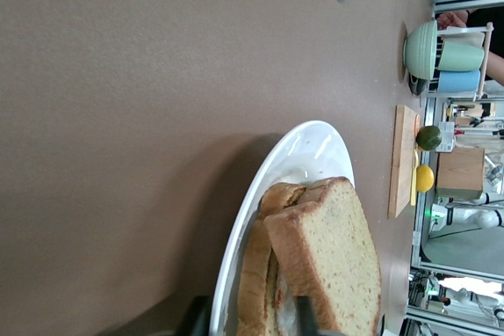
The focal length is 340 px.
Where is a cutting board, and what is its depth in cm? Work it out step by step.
Location: (405, 140)
Edge pixels: (399, 214), (408, 108)
Size in pixels = sqrt((408 - 399)^2 + (214 - 108)^2) = 106 px
True size ≈ 23.9 cm
Distance = focal length * true size / size in pixels = 340 * 23.9 / 106 = 76.7 cm
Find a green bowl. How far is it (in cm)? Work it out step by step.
Location: (421, 45)
Edge pixels: (418, 77), (421, 25)
Size in pixels = sqrt((421 - 418)^2 + (77 - 25)^2) = 52 px
True size ≈ 10.2 cm
Distance = focal length * true size / size in pixels = 340 * 10.2 / 52 = 66.7 cm
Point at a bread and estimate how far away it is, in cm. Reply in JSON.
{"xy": [320, 239], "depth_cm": 18.3}
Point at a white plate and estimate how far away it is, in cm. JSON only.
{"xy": [311, 155], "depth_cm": 24.3}
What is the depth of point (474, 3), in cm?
114.9
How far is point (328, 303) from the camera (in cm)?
16.8
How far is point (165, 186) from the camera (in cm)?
15.1
